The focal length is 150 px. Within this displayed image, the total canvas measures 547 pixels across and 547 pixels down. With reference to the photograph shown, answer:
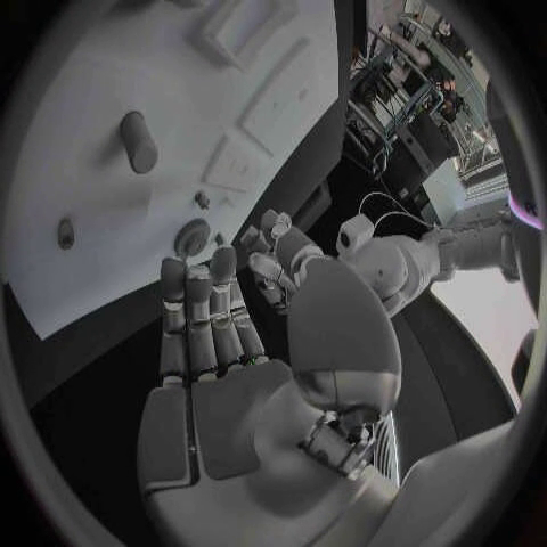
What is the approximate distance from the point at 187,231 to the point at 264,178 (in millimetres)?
157

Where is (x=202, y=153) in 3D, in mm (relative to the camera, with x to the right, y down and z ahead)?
(-67, -96, 127)

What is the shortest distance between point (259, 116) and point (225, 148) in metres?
0.049

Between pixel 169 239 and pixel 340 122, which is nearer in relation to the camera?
pixel 169 239

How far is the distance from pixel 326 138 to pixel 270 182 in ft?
0.601

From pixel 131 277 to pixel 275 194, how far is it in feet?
1.054

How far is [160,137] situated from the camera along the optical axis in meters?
0.081

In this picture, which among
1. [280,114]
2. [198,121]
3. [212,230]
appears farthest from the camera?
[212,230]

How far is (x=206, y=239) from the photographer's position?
0.757ft

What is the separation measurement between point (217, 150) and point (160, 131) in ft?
0.224

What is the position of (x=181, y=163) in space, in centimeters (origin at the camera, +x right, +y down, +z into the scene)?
(-8.2, -8.3, 11.6)

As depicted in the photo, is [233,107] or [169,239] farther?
[169,239]

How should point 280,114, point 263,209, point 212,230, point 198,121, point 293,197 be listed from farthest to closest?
1. point 293,197
2. point 263,209
3. point 212,230
4. point 280,114
5. point 198,121

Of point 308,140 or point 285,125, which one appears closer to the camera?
point 285,125

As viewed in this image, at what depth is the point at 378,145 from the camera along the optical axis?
28.34 inches

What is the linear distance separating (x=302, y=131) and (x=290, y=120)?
0.057 meters

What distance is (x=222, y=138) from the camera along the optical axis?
13.1 cm

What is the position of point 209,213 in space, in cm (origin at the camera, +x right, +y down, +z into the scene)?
(-9.0, -7.2, 21.4)

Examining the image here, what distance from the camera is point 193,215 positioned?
18.8cm

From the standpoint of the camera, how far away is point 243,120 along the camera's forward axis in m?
0.129

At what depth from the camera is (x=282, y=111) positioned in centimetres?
15.1

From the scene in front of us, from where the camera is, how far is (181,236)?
18.7cm

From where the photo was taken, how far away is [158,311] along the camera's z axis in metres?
0.305
